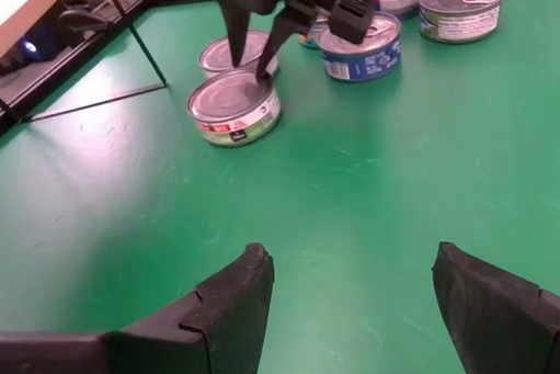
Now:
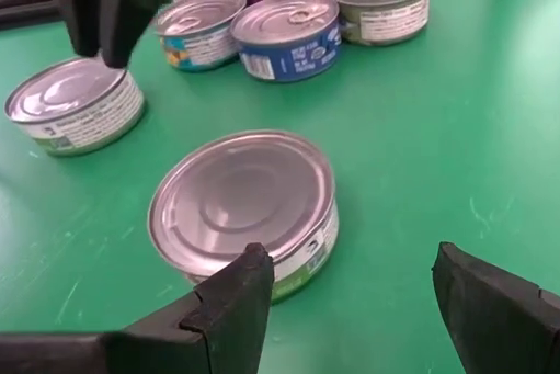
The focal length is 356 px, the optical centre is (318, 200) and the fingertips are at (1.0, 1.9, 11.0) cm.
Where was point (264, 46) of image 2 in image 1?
[343, 55]
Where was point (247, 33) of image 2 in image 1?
[330, 44]
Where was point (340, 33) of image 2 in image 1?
[409, 42]
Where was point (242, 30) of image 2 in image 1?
[327, 42]
